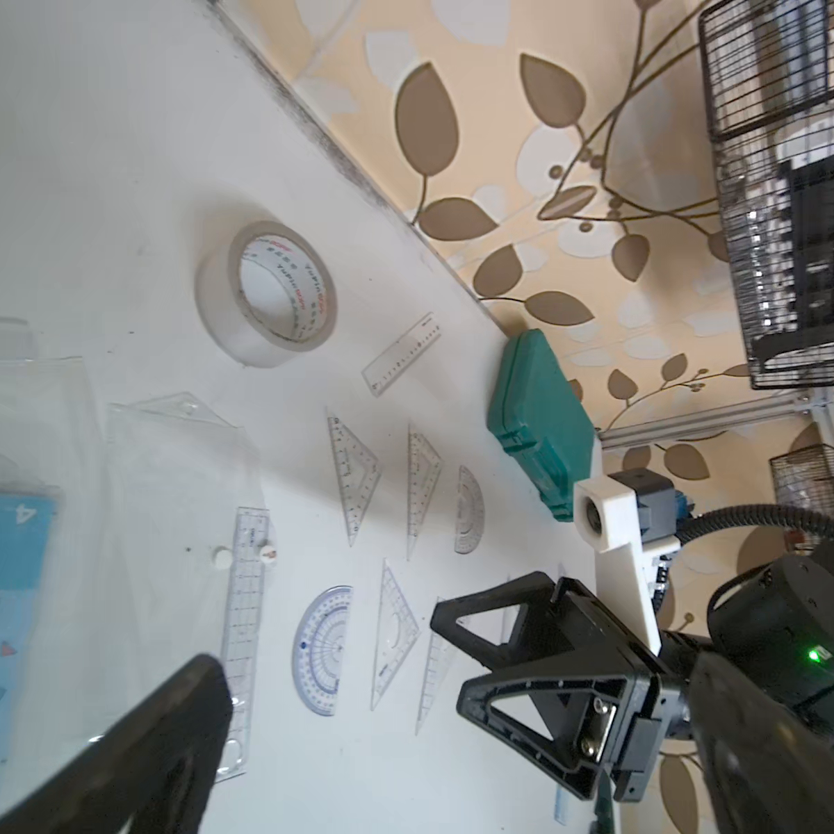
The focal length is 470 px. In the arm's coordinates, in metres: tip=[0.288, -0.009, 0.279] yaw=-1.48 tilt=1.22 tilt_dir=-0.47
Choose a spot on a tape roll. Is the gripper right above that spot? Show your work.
Tape roll: pixel (263, 282)
Where the gripper would land: (23, 666)
Offset right in the image ≈ 0.071 m
Offset up in the image ≈ 0.272 m
Image right, in the arm's axes = (cos(yaw), sin(yaw)) = (cos(-1.48), sin(-1.48)) = (0.091, -0.996)
Image up, in the arm's axes = (-sin(yaw), cos(yaw)) = (0.996, 0.091)
Move = offset right * image right + offset up * image up = 0.071 * (0.091, -0.996) + 0.272 * (0.996, 0.091) = (0.277, -0.046) m
New position = tip + move = (0.288, -0.009) + (0.277, -0.046) = (0.565, -0.055) m
Length of the move = sqrt(0.277^2 + (-0.046)^2) = 0.281 m
Lined up (within 0.02 m)? 0.281 >= 0.02, so no
